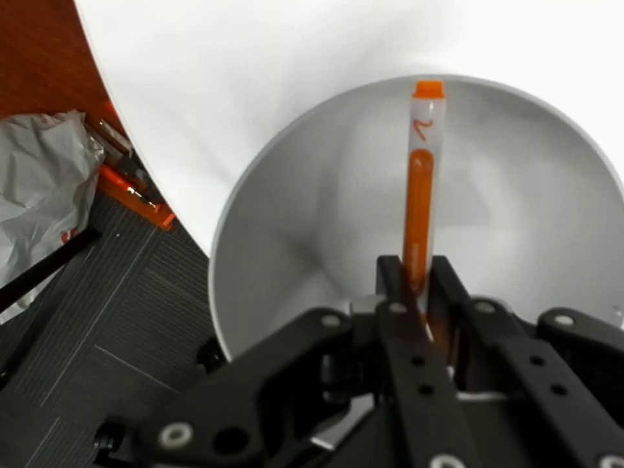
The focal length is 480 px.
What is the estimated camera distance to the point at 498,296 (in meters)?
0.251

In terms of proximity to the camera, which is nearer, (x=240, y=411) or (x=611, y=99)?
(x=240, y=411)

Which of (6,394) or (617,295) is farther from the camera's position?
(6,394)

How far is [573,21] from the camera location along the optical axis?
0.705 feet

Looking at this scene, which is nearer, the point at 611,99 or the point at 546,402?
the point at 546,402

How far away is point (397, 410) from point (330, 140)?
0.142m

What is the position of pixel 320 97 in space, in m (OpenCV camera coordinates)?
(0.004, -0.065, 0.227)

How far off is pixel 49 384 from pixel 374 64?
4.167 feet

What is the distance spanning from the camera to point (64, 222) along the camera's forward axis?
3.000ft

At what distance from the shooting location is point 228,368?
10.3 cm

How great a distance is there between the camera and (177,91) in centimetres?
22.8

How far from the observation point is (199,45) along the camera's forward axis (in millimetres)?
220

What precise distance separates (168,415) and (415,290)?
0.093 metres

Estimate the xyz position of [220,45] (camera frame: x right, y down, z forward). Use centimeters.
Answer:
(-4.2, -8.6, 22.0)

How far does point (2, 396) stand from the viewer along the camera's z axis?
1.214 m

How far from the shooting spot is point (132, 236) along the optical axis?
1.053 m

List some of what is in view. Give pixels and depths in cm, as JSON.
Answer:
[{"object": "white plastic bag", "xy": [2, 201], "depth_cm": 76.7}, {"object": "orange marker", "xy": [418, 201], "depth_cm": 14.3}]

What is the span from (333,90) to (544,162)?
0.328 feet
